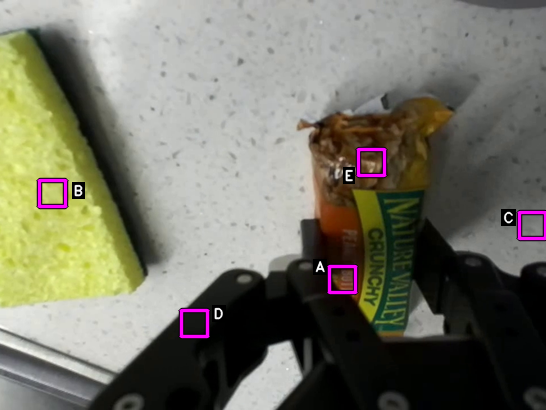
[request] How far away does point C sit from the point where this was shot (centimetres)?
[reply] 16.7
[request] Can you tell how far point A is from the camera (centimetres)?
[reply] 15.5
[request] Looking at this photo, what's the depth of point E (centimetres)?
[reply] 13.5
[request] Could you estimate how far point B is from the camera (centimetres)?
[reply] 16.5
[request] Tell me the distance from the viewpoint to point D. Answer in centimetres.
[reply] 10.1
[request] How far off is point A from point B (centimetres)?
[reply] 11.7
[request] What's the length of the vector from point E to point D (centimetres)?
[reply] 7.4
